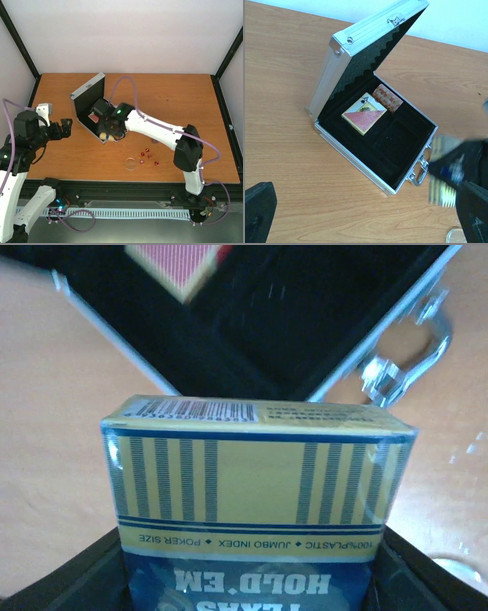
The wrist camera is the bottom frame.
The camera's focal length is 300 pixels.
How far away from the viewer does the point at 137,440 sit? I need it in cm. It's 6.3 cm away.
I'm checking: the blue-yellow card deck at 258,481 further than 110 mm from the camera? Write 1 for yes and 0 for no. 0
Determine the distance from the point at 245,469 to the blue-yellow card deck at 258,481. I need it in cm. roughly 0.4 cm
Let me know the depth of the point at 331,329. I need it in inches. Estimated at 7.7 in.
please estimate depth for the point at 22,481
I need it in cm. Around 31.3 cm.
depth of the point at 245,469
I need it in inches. The point at 245,469 sits about 2.5 in away.
